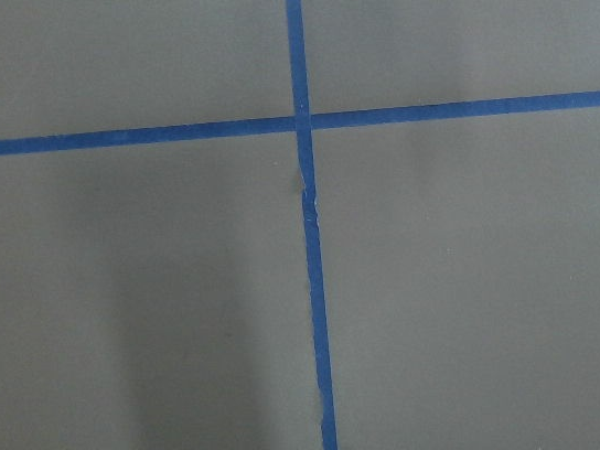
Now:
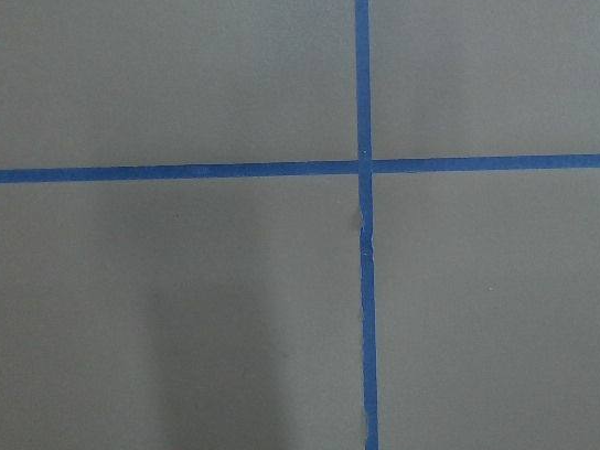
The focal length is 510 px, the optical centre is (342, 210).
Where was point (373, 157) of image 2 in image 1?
[311, 111]
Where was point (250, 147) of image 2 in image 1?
[173, 107]
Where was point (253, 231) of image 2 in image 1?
[183, 201]
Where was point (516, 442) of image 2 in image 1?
[483, 412]
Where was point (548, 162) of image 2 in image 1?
[506, 106]
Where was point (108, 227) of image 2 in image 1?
[22, 206]
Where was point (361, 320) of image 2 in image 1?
[308, 291]
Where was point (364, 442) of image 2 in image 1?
[320, 421]
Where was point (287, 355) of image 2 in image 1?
[230, 334]
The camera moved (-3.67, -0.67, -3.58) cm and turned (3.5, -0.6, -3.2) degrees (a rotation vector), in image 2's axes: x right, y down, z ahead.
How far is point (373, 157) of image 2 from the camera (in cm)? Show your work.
Same point in image 1: (311, 111)
Lens distortion: small
Without the rotation = (311, 111) rotated by (-3.5, 0.6, 3.2) degrees = (321, 142)
Parallax in x = 321 - 373 = -52 px
Pixels from centre = 321 - 342 = -21 px
Depth = (focal length * move right - pixels from centre * move ahead) / parallax = (510 * (-3.67) - (-21) * (-3.58)) / (-52) = (-1871.7 - 75.18) / (-52) = -1946.88 / (-52) = 37.4 cm
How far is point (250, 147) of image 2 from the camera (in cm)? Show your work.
Same point in image 1: (173, 107)
Lens distortion: small
Without the rotation = (173, 107) rotated by (-3.5, 0.6, 3.2) degrees = (186, 130)
Parallax in x = 186 - 250 = -64 px
Pixels from centre = 186 - 342 = -156 px
Depth = (focal length * move right - pixels from centre * move ahead) / parallax = (510 * (-3.67) - (-156) * (-3.58)) / (-64) = (-1871.7 - 558.48) / (-64) = -2430.18 / (-64) = 38.0 cm
